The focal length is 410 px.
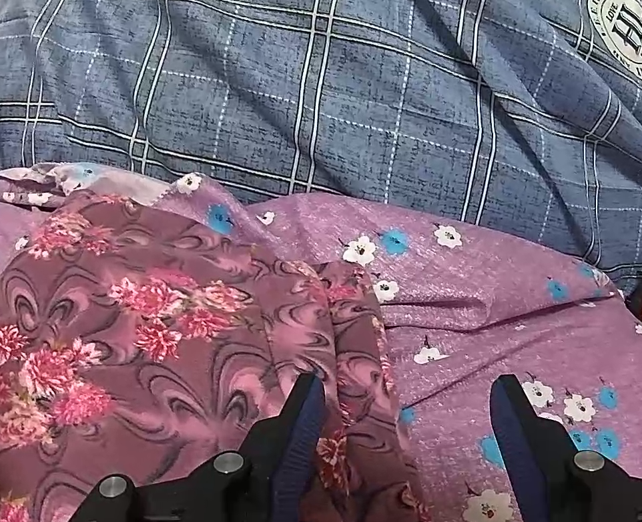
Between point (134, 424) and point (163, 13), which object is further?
point (163, 13)

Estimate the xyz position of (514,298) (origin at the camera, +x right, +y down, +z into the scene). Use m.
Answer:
(0.138, 0.026, 0.270)

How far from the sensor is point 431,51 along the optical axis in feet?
1.01

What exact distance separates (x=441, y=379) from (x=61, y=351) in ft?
0.65

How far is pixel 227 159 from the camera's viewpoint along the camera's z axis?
33.3 cm

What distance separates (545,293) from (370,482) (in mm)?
216

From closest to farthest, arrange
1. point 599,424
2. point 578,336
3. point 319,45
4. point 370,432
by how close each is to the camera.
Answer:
point 370,432, point 599,424, point 578,336, point 319,45

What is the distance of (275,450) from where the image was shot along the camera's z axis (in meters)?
0.08

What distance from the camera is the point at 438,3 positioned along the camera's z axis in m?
0.29

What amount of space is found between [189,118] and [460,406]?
0.30 m

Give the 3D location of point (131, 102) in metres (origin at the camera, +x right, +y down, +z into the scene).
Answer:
(-0.172, -0.136, 0.314)

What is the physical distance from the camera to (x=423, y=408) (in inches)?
8.28

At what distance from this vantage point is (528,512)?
0.07 metres

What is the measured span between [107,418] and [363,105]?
291mm

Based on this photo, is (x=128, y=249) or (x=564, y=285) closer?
(x=128, y=249)

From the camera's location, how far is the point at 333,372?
16.8cm

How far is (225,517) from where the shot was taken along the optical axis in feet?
0.21

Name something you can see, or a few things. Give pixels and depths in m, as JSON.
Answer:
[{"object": "garment", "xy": [127, 340], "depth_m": 0.169}, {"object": "blue checked quilt", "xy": [328, 52], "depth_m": 0.312}]
